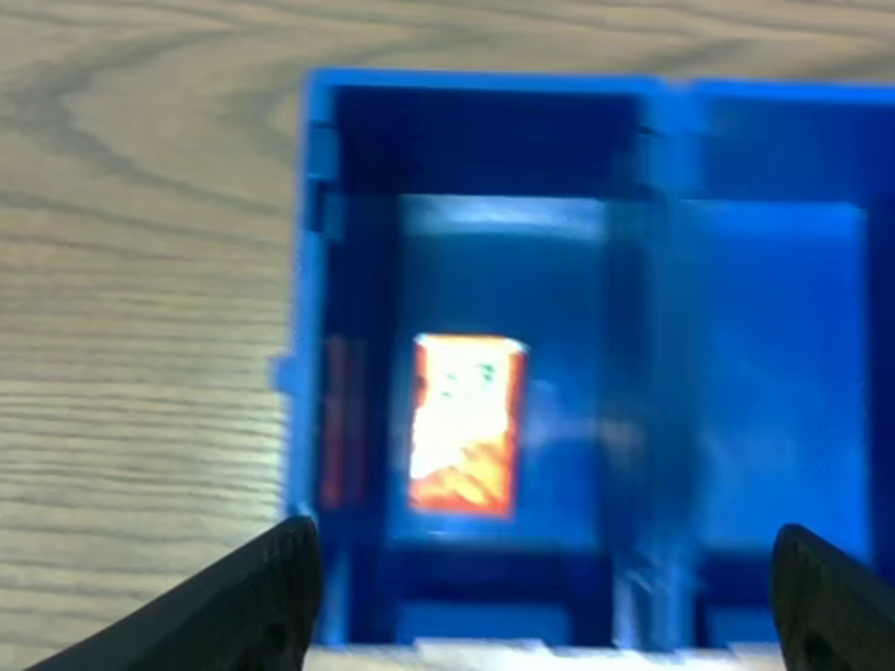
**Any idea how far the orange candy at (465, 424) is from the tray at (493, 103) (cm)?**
11.2 centimeters.

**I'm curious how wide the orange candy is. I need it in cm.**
3.9 centimeters.

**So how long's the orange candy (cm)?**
6.5 centimeters.

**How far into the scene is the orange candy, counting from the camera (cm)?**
22.3 centimeters.

